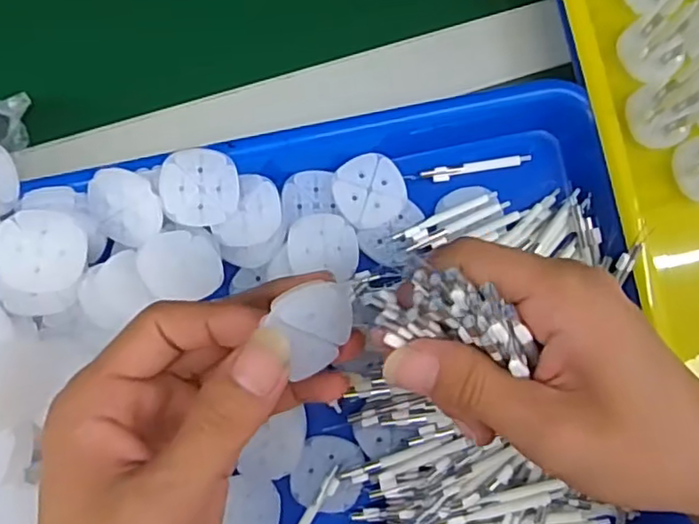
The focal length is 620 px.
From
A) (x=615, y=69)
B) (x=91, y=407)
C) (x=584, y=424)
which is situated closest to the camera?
(x=584, y=424)

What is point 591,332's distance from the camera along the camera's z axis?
184 mm

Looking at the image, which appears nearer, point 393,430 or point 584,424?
point 584,424

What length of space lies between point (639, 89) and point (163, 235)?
0.264 m

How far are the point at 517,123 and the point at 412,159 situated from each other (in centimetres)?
6.1

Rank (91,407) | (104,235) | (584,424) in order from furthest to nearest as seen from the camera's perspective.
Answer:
(104,235), (91,407), (584,424)

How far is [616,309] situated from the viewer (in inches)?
7.33

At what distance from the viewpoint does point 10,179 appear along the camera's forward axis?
294 millimetres

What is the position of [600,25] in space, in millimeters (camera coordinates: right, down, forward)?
(145, -137, 347)

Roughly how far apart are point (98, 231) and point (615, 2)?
307mm

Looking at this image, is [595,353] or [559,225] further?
[559,225]

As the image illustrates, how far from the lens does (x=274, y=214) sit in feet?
1.018

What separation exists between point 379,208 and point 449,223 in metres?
0.038

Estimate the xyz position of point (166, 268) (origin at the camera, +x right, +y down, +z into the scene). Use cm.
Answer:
(-8.3, 0.3, 28.7)

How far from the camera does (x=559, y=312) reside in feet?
0.613

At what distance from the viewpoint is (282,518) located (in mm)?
305

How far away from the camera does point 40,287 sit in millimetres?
277

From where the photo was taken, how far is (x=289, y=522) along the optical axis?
304 mm

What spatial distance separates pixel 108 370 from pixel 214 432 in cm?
4.6

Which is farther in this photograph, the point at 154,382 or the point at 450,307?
the point at 154,382

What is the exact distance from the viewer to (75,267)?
0.925ft

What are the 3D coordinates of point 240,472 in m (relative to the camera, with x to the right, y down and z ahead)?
(-0.052, 0.101, 0.298)

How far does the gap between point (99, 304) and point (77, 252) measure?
26 mm
